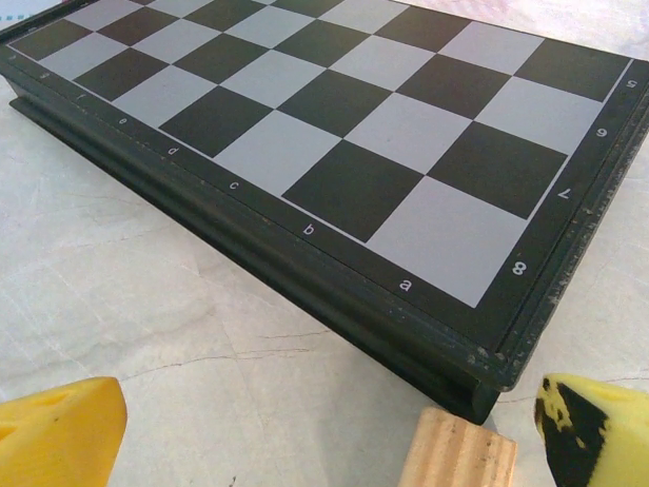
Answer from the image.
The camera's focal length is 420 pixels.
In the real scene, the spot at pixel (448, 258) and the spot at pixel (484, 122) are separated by 0.074 m, point to point.
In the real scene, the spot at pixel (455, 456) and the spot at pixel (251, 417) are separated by 0.071 m, point to point.
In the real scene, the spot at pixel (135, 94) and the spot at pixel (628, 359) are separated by 0.249 m, point to point.
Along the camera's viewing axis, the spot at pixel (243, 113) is 0.194 m out.
